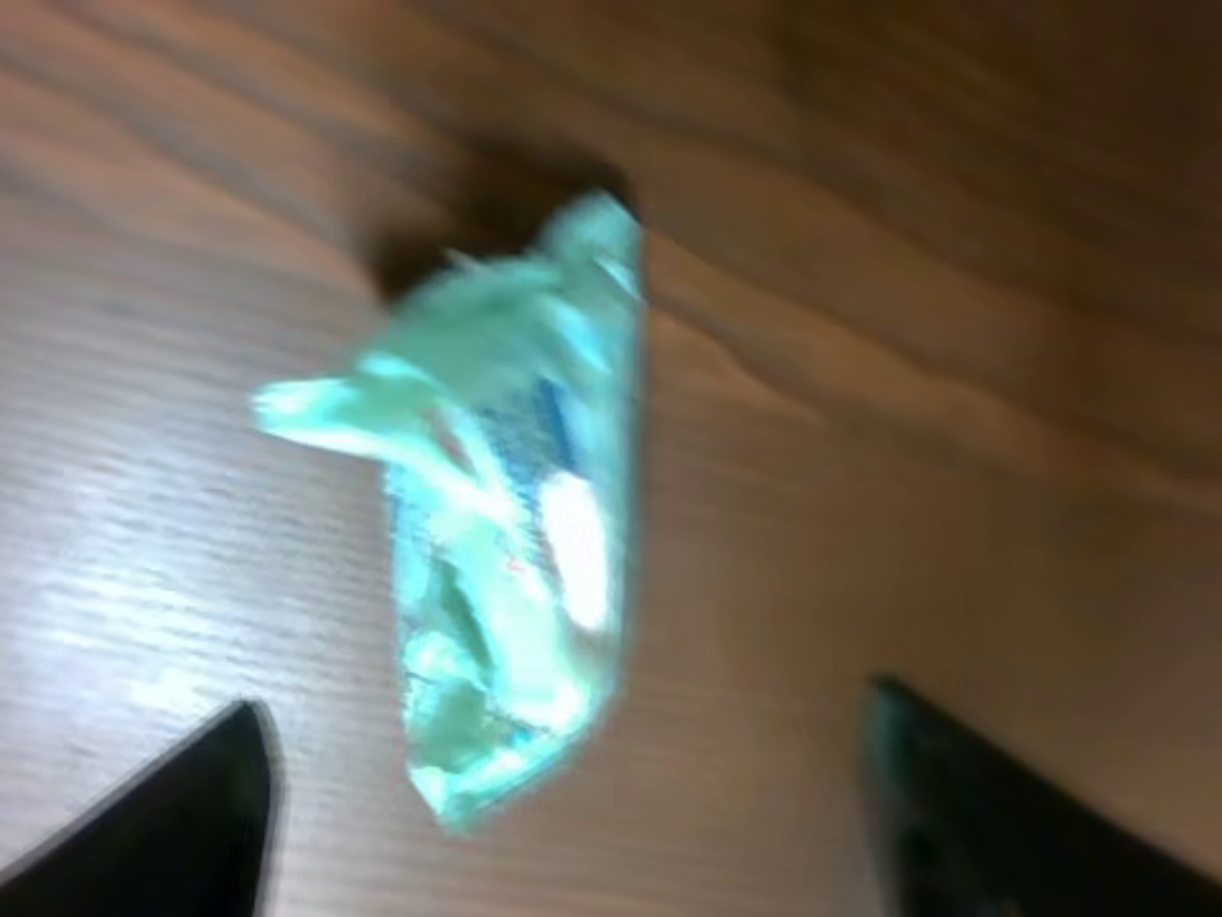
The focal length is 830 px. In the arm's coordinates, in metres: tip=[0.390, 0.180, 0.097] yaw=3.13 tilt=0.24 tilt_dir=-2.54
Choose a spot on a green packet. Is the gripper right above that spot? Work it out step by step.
Green packet: at (482, 396)
Going straight down, the gripper lands at: (477, 544)
Offset right in the picture ≈ 0.002 m
Offset up in the picture ≈ 0.028 m
Picture right, in the arm's axes = (cos(yaw), sin(yaw)) = (cos(3.13), sin(3.13)) = (-1.000, 0.012)
Picture up, in the arm's axes = (-sin(yaw), cos(yaw)) = (-0.012, -1.000)
Move = offset right × picture right + offset up × picture up = 0.002 × (-1.000, 0.012) + 0.028 × (-0.012, -1.000) = (-0.002, -0.028) m
New position = tip + move = (0.390, 0.180) + (-0.002, -0.028) = (0.388, 0.152) m
Distance to move = √((-0.002)² + (-0.028)²) = 0.028 m
Lined up (within 0.02 m)? 0.028 ≥ 0.02, so no
